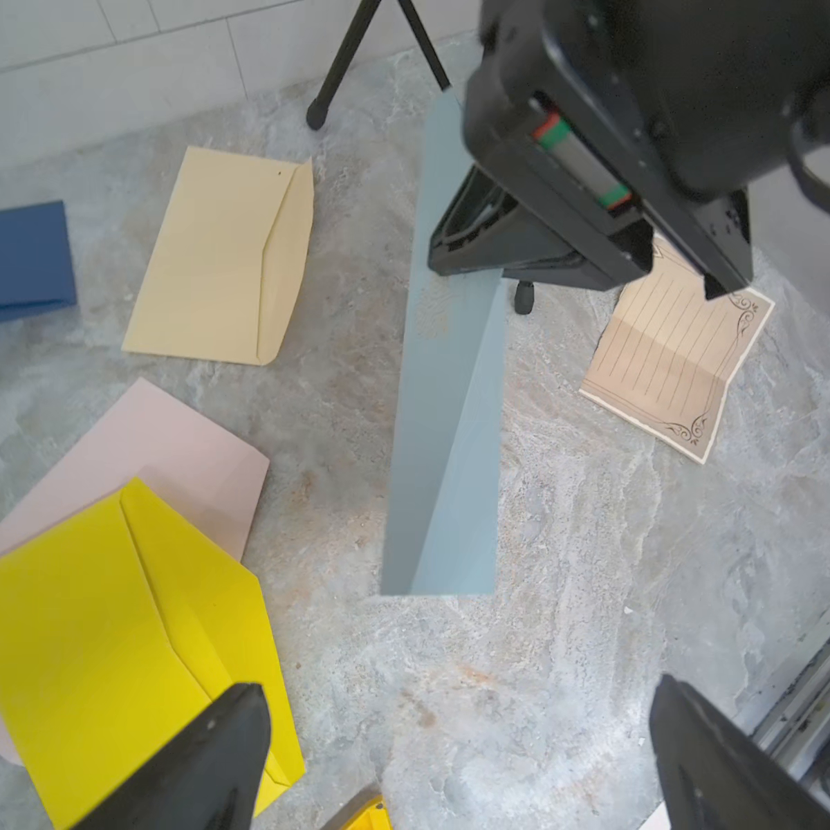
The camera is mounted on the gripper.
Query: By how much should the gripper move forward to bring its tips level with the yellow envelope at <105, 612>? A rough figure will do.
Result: About 16 cm.
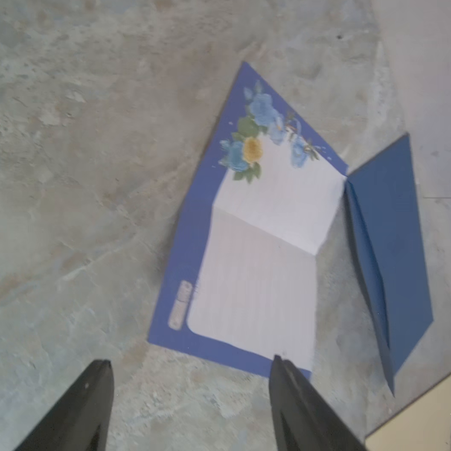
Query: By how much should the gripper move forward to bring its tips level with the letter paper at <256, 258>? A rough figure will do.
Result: About 10 cm.
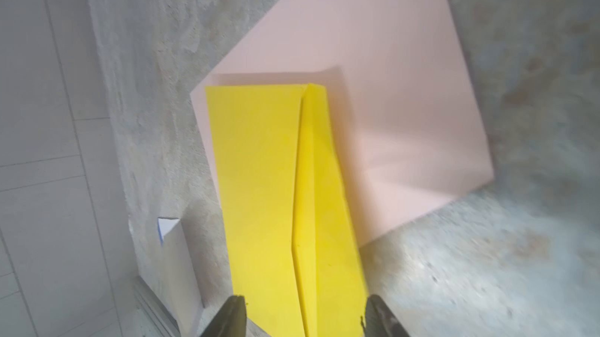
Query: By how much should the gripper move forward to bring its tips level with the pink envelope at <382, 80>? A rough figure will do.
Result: About 7 cm.
